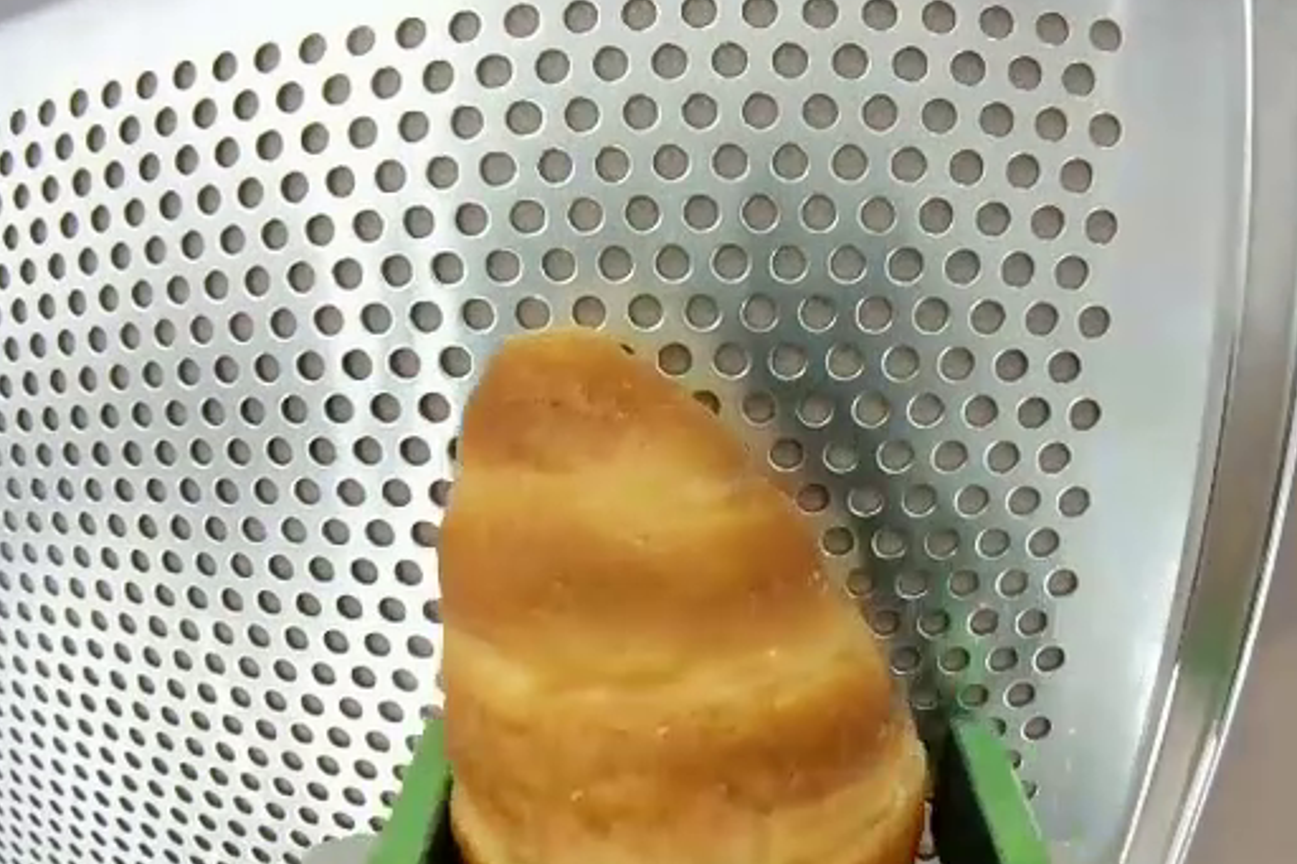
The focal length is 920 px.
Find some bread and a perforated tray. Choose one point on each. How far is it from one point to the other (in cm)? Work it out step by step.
Bread: at (687, 756), depth ~ 9.8 cm
Perforated tray: at (928, 160), depth ~ 11.9 cm
Gap in the image plane ~ 8.2 cm
Depth gap = 11.9 - 9.8 = 2.1 cm
Distance = sqrt(gap in the image plane**2 + depth gap**2) = sqrt(8.2**2 + 2.1**2) = 8.5 cm
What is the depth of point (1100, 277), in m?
0.123
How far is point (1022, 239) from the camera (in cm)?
12.2
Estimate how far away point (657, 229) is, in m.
0.125
